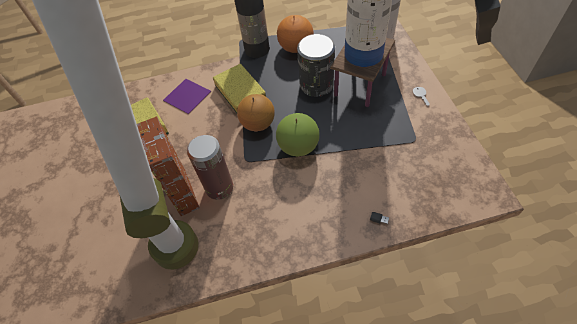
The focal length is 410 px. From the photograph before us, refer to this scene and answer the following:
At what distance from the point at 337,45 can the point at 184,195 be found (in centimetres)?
51.1

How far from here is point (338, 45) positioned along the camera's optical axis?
0.957 m

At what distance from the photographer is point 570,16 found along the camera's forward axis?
153.3 cm

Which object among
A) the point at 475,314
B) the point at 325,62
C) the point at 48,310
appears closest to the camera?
the point at 48,310

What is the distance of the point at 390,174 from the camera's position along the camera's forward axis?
758 millimetres

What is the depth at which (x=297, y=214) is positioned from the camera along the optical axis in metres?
0.726

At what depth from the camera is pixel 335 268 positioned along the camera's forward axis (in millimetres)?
1414

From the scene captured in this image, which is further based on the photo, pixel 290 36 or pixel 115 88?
pixel 290 36

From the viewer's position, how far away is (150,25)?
7.303 ft

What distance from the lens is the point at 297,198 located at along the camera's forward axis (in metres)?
0.744

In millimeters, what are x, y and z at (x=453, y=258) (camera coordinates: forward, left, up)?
(1405, -564, -330)

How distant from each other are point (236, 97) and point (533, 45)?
1.455 meters

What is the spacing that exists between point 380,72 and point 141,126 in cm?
52.1

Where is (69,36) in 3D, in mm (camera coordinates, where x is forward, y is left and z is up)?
(325, 173, 99)

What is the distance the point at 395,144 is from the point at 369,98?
110mm

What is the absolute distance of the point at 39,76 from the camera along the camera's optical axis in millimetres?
2059

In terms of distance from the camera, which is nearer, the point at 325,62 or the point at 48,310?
the point at 48,310

